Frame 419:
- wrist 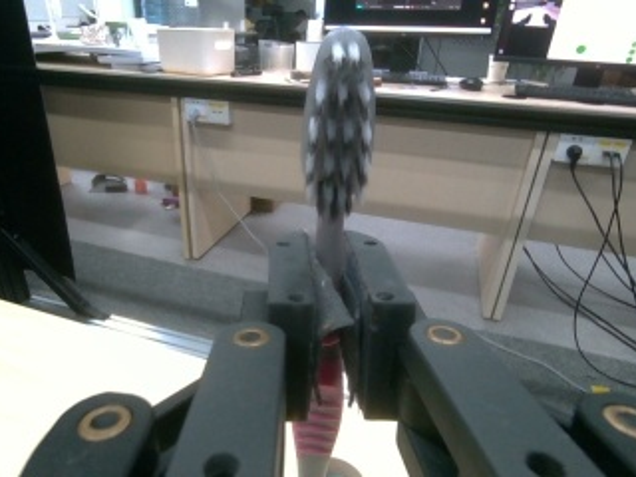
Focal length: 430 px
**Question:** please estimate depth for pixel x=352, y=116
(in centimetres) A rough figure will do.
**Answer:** About 8 centimeters

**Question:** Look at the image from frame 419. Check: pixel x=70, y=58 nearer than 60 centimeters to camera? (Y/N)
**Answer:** N

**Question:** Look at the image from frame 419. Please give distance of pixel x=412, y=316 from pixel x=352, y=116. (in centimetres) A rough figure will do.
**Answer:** About 4 centimeters

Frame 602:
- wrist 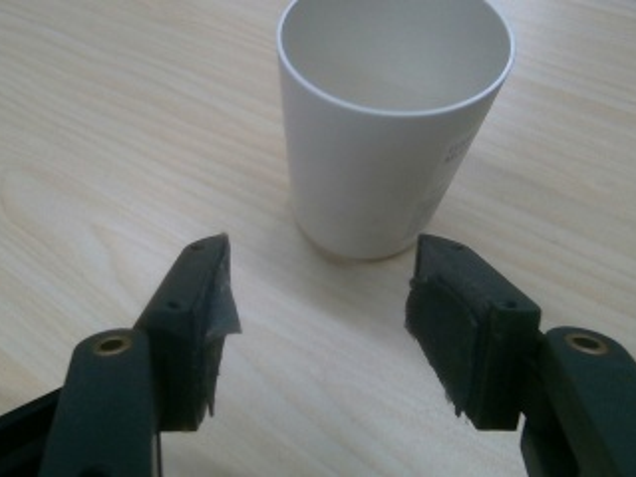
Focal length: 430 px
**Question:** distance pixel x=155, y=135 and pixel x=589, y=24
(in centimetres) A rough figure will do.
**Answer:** About 30 centimeters

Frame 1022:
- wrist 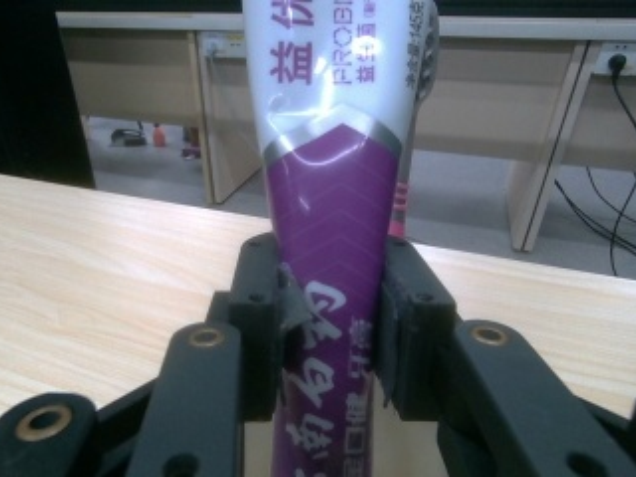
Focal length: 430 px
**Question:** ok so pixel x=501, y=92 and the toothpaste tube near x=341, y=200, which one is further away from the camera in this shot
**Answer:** Pixel x=501, y=92

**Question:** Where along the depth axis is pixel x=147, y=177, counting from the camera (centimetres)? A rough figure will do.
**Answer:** About 202 centimeters

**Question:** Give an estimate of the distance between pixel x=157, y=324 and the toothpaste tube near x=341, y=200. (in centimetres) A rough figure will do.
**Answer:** About 23 centimeters

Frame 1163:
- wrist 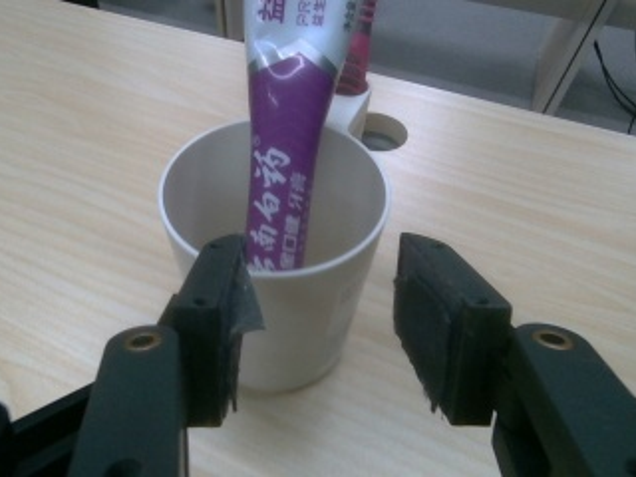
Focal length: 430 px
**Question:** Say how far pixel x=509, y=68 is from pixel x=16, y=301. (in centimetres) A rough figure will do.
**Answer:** About 189 centimeters

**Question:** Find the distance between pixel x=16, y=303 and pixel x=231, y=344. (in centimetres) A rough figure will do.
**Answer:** About 20 centimeters

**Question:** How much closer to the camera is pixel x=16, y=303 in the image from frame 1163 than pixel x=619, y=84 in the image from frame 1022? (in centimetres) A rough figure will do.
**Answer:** 98 centimeters

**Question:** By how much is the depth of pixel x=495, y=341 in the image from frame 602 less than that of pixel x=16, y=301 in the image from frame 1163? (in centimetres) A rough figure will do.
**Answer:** 14 centimeters

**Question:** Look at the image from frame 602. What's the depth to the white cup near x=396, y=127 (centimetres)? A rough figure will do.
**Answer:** About 13 centimeters

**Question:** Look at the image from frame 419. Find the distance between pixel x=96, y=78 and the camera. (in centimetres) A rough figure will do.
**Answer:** About 100 centimeters

